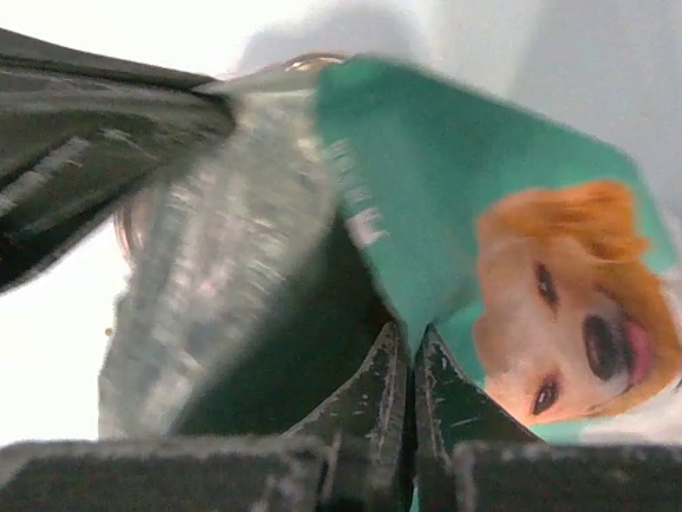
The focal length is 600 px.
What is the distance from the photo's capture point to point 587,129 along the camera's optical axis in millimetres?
442

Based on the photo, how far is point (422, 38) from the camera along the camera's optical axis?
0.509 metres

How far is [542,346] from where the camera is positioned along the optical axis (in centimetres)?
16.9

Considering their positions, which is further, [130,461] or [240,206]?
[240,206]

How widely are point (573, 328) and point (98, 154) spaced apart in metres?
0.144

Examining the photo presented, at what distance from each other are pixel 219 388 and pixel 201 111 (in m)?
0.072

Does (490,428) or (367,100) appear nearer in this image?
(490,428)

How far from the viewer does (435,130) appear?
0.153 metres

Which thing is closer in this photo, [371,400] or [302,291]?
[371,400]

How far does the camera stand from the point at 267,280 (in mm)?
153

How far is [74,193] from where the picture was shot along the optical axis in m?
0.166

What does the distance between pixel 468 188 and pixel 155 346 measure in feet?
0.308

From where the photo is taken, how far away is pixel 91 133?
154 mm

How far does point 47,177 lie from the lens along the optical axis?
16.0 centimetres

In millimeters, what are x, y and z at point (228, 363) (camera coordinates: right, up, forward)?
(-28, -27, 156)

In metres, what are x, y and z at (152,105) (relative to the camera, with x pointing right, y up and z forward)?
(-0.046, 0.037, 0.155)

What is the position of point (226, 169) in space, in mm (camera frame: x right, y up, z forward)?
(-30, 23, 164)

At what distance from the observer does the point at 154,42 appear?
2.103ft

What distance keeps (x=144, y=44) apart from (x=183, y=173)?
0.538 m

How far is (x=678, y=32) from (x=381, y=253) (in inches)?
16.19

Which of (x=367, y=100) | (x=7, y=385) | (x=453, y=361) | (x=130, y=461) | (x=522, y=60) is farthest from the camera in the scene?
(x=7, y=385)

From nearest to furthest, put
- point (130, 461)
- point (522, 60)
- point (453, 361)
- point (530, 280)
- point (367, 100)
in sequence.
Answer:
point (130, 461), point (453, 361), point (367, 100), point (530, 280), point (522, 60)
